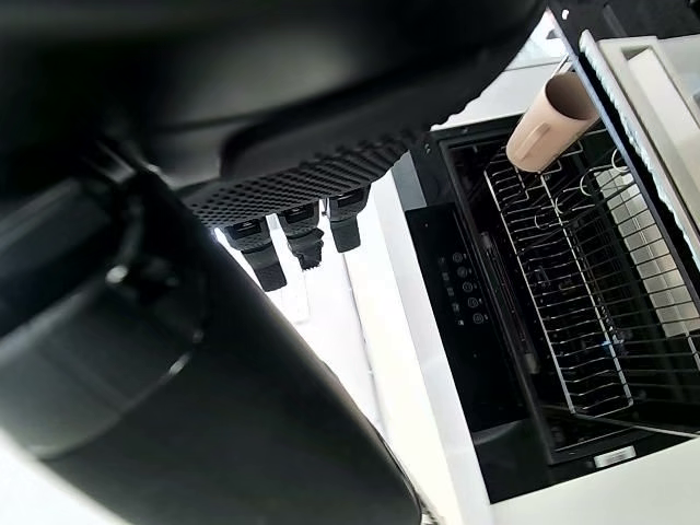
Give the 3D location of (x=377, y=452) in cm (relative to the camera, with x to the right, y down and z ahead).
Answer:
(0.7, 4.3, 8.0)

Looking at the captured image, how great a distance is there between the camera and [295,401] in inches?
2.51

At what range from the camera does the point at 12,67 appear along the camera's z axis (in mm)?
35

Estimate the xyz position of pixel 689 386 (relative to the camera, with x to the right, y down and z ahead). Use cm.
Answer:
(46.2, 15.5, 44.1)

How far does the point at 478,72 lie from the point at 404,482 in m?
0.096

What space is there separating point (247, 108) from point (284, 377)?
47 millimetres

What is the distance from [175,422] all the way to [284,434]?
20 mm

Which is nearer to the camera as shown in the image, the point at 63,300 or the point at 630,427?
the point at 63,300

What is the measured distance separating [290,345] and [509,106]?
662 millimetres

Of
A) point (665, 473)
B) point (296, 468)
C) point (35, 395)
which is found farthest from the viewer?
point (665, 473)

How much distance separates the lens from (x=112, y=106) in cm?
4.4

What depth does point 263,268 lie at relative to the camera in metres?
0.147

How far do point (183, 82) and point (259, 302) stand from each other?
3.6 centimetres

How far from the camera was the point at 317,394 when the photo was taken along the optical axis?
0.222 ft

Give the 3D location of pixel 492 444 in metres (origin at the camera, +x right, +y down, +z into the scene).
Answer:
(0.186, 0.224, 0.430)

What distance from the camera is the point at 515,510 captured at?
0.411 metres

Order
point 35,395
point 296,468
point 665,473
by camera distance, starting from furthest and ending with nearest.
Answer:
1. point 665,473
2. point 296,468
3. point 35,395

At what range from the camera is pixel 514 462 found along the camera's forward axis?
0.428 m

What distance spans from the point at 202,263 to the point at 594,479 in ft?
1.848

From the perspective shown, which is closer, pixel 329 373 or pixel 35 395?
pixel 35 395

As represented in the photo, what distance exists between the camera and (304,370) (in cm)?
6.6

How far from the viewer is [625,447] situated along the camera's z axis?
0.428 metres

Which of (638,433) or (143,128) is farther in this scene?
(638,433)
